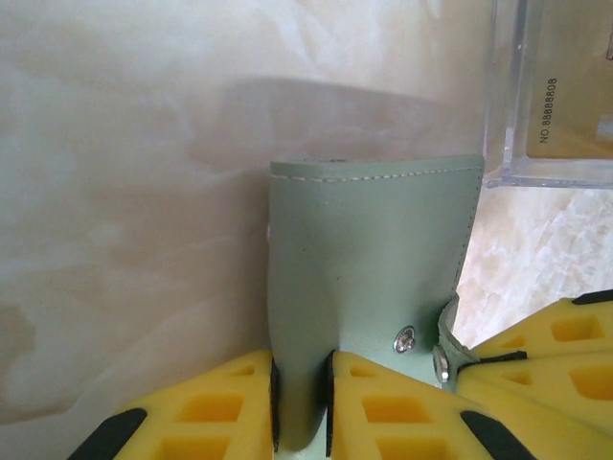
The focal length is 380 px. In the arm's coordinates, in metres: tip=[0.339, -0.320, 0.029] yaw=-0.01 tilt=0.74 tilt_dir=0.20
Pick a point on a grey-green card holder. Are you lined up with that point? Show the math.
Grey-green card holder: pixel (374, 287)
Spot straight below the gripper: (303, 370)
Error right in the picture ≈ 0.015 m
Error up in the picture ≈ 0.021 m
Picture right, in the arm's axes = (cos(yaw), sin(yaw)) = (cos(-0.01), sin(-0.01)) = (1.000, -0.010)
Picture up, in the arm's axes = (-sin(yaw), cos(yaw)) = (0.010, 1.000)
Move = error right * picture right + error up * picture up = 0.015 * (1.000, -0.010) + 0.021 * (0.010, 1.000) = (0.015, 0.021) m
Goal = tip + move = (0.339, -0.320) + (0.015, 0.021) = (0.354, -0.299) m
Distance to move = sqrt(0.015^2 + 0.021^2) = 0.026 m
Lined up (within 0.02 m)? 0.026 >= 0.02, so no
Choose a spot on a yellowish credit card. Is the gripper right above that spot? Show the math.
Yellowish credit card: pixel (575, 86)
Spot straight below the gripper: (303, 370)
Error right in the picture ≈ 0.126 m
Error up in the picture ≈ 0.071 m
Picture right, in the arm's axes = (cos(yaw), sin(yaw)) = (cos(-0.01), sin(-0.01)) = (1.000, -0.010)
Picture up, in the arm's axes = (-sin(yaw), cos(yaw)) = (0.010, 1.000)
Move = error right * picture right + error up * picture up = 0.126 * (1.000, -0.010) + 0.071 * (0.010, 1.000) = (0.127, 0.070) m
Goal = tip + move = (0.339, -0.320) + (0.127, 0.070) = (0.466, -0.250) m
Distance to move = sqrt(0.127^2 + 0.070^2) = 0.145 m
Lined up (within 0.02 m)? 0.145 >= 0.02, so no
